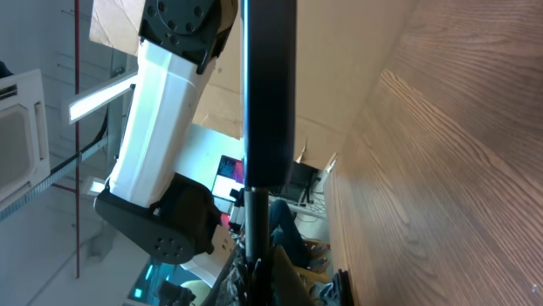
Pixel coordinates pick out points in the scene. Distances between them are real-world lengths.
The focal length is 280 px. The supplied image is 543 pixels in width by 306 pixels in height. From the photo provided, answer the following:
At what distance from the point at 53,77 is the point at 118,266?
2.27 metres

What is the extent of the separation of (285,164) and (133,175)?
0.890ft

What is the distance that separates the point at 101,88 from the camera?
2.51m

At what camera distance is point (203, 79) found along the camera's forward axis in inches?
9.89

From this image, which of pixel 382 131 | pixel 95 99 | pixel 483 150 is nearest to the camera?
pixel 483 150

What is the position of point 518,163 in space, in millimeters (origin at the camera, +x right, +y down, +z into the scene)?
(268, 12, 309)

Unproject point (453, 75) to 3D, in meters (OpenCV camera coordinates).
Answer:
(0.301, -0.128, 0.470)

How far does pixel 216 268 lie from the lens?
0.36 meters

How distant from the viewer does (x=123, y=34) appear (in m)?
0.80

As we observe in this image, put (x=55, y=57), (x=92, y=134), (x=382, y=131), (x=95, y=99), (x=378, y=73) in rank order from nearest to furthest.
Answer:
(x=382, y=131), (x=378, y=73), (x=95, y=99), (x=55, y=57), (x=92, y=134)

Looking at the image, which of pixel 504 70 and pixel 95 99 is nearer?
pixel 504 70

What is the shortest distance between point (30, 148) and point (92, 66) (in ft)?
4.87

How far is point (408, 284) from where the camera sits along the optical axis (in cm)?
40.0

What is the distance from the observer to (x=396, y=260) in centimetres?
44.3

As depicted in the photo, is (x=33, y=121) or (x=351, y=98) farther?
(x=33, y=121)

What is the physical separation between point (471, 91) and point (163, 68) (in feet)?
1.39

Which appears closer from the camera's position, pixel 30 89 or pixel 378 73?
pixel 378 73

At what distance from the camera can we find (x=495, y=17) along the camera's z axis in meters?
0.42

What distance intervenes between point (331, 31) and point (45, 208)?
3523mm

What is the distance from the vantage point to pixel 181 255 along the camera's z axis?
326 mm

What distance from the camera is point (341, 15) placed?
718 millimetres

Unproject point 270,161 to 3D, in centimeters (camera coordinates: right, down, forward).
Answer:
(0.0, 0.2, 6.7)

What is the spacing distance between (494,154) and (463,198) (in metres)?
0.06
